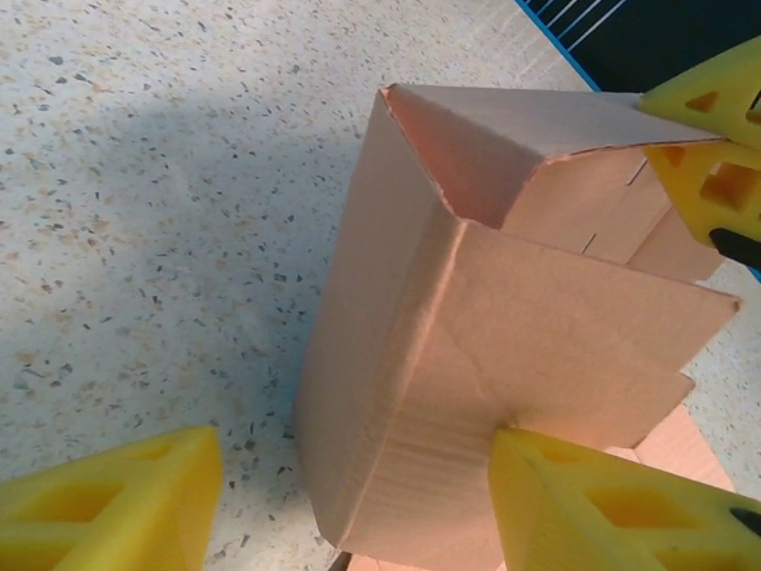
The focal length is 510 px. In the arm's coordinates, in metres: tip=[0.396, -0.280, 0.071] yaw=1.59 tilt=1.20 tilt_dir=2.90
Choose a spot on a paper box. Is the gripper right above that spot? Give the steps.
Paper box: at (516, 335)
Where the gripper would land: (354, 454)
Offset right in the picture ≈ 0.007 m
Offset up in the picture ≈ 0.011 m
Picture right, in the arm's axes = (cos(yaw), sin(yaw)) = (cos(1.59), sin(1.59)) = (-0.019, 1.000)
Picture up, in the arm's axes = (-sin(yaw), cos(yaw)) = (-1.000, -0.019)
Move = offset right · picture right + offset up · picture up = 0.007 · (-0.019, 1.000) + 0.011 · (-1.000, -0.019) = (-0.011, 0.007) m
Goal = tip + move = (0.396, -0.280) + (-0.011, 0.007) = (0.385, -0.273) m
Length of the move = √((-0.011)² + 0.007²) = 0.013 m
Lined up (within 0.02 m)? 0.013 < 0.02, so yes
